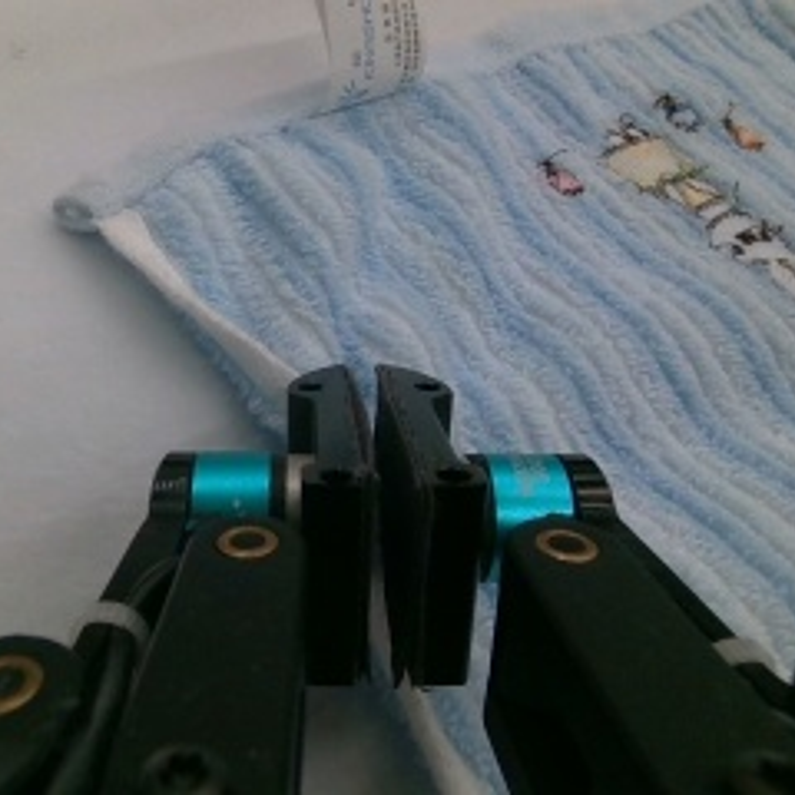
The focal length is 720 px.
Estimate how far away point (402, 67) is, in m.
0.161
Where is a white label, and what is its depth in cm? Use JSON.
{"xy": [369, 41], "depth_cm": 15.5}
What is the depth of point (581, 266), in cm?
15.0
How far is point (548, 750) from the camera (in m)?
0.067
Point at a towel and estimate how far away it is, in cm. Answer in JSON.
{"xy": [614, 332], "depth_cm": 14.2}
